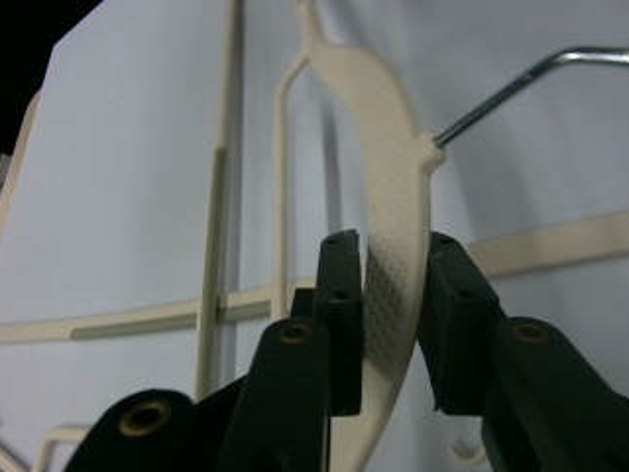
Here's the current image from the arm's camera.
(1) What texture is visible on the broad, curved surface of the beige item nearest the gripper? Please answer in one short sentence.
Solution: The surface bears a pattern of small, repeated marks.
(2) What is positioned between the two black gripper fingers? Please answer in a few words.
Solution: Part of a beige hanger
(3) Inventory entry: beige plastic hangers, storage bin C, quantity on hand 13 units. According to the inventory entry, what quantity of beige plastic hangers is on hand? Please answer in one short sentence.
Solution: The quantity on hand is 13 units.
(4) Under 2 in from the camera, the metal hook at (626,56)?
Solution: No.
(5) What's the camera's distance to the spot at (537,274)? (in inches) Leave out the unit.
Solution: 4.7
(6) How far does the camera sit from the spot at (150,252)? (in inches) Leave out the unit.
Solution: 9.4
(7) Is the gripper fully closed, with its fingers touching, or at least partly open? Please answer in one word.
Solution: Open
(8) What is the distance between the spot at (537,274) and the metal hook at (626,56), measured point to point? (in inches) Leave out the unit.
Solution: 3.0
